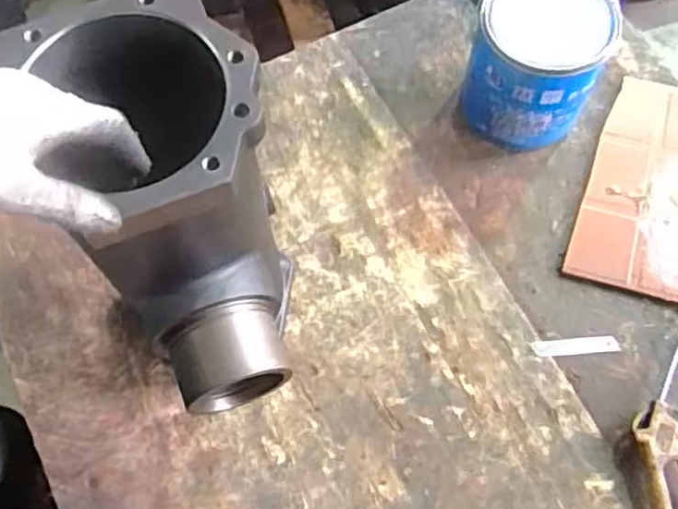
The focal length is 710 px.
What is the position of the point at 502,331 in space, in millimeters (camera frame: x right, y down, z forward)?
(196, 92, 860)

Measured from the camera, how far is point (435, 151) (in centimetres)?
95.1

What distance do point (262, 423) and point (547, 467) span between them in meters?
0.33

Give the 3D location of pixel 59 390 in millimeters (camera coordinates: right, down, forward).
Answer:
(-332, 161, 827)

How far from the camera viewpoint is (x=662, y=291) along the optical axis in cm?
86.6

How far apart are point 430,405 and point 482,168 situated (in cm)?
32.2

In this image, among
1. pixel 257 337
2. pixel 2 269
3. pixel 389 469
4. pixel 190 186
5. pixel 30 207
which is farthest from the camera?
pixel 2 269

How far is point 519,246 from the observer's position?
90.3 cm

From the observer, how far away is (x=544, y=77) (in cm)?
81.9

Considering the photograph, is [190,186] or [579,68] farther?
[579,68]

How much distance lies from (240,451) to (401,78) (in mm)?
544

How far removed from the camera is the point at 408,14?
1.05 meters

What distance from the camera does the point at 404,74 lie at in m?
1.00

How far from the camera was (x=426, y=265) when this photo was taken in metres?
0.89

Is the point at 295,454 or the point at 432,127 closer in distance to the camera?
the point at 295,454

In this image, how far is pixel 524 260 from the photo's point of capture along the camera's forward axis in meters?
0.90

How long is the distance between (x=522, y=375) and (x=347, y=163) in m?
0.35

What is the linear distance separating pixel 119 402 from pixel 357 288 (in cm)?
31.6

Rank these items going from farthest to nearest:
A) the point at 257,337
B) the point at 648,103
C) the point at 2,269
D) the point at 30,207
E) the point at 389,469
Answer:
1. the point at 648,103
2. the point at 2,269
3. the point at 389,469
4. the point at 257,337
5. the point at 30,207

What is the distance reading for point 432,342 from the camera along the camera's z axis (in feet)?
2.80

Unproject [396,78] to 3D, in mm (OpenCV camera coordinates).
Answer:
(79, -244, 997)

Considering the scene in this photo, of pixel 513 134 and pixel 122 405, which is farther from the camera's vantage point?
pixel 513 134

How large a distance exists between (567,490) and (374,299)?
307 mm
